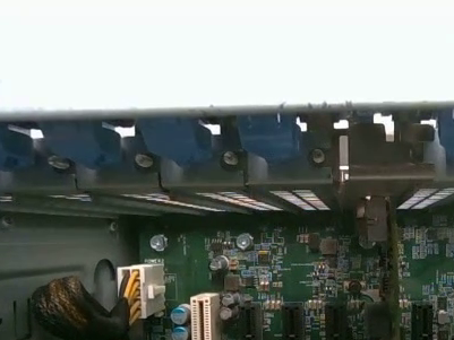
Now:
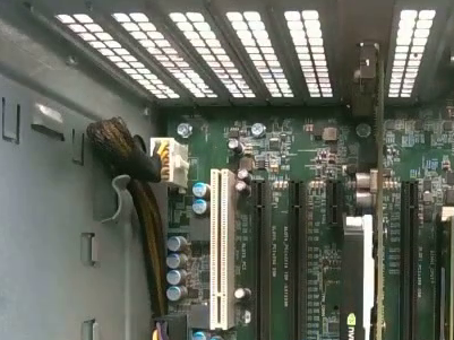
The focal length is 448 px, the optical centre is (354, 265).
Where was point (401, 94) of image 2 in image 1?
[412, 207]
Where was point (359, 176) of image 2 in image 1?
out of view
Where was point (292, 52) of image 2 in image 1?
[281, 199]
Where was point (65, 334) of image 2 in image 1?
out of view
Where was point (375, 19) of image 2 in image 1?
[386, 190]
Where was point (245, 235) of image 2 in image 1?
out of view
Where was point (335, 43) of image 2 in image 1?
[334, 196]
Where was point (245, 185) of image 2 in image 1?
[231, 313]
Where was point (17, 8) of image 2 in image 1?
out of view
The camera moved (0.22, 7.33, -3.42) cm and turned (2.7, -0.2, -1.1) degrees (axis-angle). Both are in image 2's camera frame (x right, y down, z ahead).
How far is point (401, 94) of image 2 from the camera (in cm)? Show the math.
In image 1: (412, 207)
Lens distortion: small
With the camera's turn undone = (412, 207) rotated by (-2.7, 0.2, 1.1) degrees = (414, 229)
Shift in y = 229 - 94 = 135 px
Pixels from centre = 229 - 265 = -36 px
Depth = (focal length * move down - pixels from centre * move ahead) / shift = (448 * 7.33 - (-36) * (-3.42)) / 135 = (3283.84 - 123.12) / 135 = 3160.72 / 135 = 23.4 cm
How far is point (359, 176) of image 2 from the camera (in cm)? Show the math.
In image 1: out of view, so can't triangulate
Depth ~ 18.4 cm
